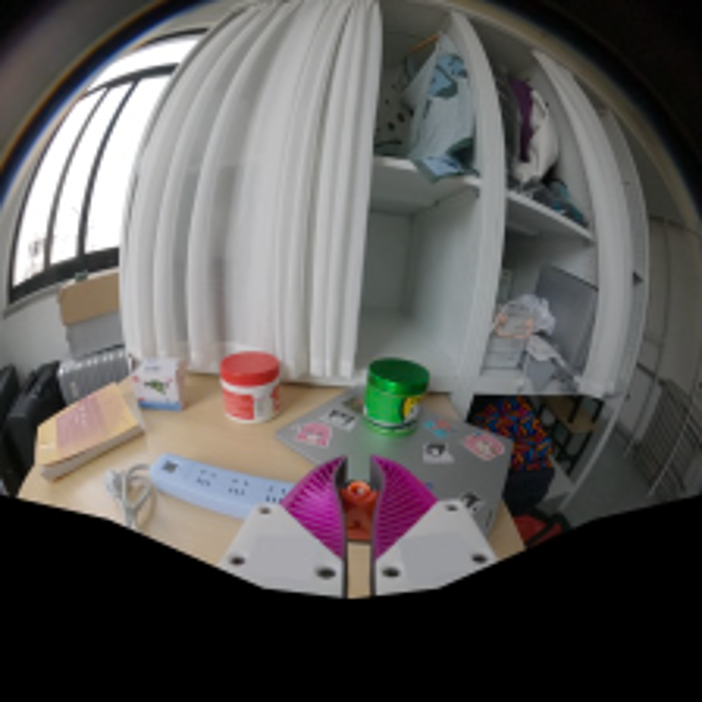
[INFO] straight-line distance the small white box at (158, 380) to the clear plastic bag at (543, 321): 81 cm
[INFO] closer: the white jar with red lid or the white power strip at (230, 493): the white power strip
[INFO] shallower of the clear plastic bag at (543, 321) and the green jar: the green jar
